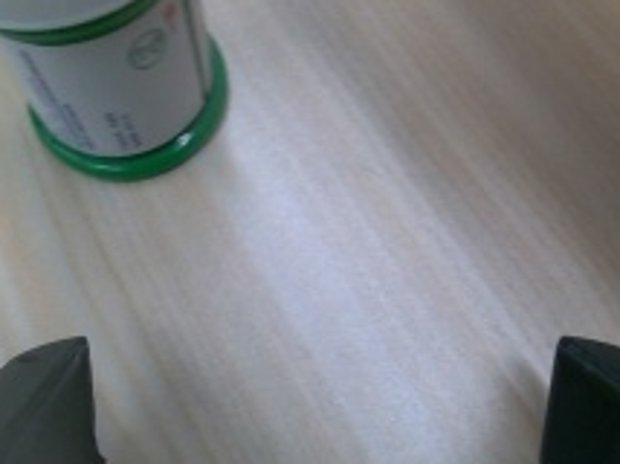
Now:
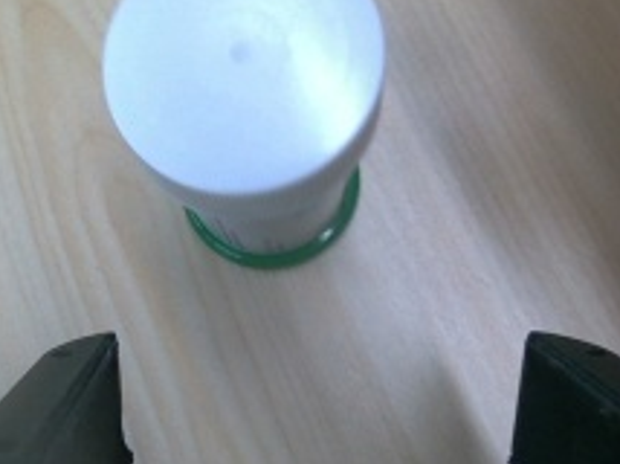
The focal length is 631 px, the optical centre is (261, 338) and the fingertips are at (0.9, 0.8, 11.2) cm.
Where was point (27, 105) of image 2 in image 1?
out of view
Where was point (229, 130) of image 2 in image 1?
out of view
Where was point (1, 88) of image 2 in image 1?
out of view
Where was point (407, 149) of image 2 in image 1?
[273, 42]
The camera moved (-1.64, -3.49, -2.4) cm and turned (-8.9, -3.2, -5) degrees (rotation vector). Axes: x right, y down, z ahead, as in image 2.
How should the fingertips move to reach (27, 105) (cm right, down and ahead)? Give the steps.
In image 1: out of view, so can't triangulate
Depth ≈ 14.9 cm
Right of the camera = (x − centre x) × depth / focal length = (27 − 261) × 14.9 / 631 = -5.5 cm
Down from the camera = (y − centre y) × depth / focal length = (105 − 338) × 14.9 / 631 = -5.5 cm
From the fingertips = (right, down, depth) − fingertips = (-5.5, -5.5, 14.9) − (0.9, 0.8, 11.2) = (-6.4, -6.3, 3.7) cm
Is that point where the fingertips would close? no
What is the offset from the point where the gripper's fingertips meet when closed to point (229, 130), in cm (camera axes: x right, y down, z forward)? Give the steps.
In image 1: out of view, so can't triangulate
Depth ≈ 8.6 cm
Right of the camera = (x − centre x) × depth / focal length = (229 − 261) × 8.6 / 631 = -0.4 cm
Down from the camera = (y − centre y) × depth / focal length = (130 − 338) × 8.6 / 631 = -2.8 cm
From the fingertips = (right, down, depth) − fingertips = (-0.4, -2.8, 8.6) − (0.9, 0.8, 11.2) = (-1.3, -3.6, -2.6) cm
Is that point where the fingertips would close? no
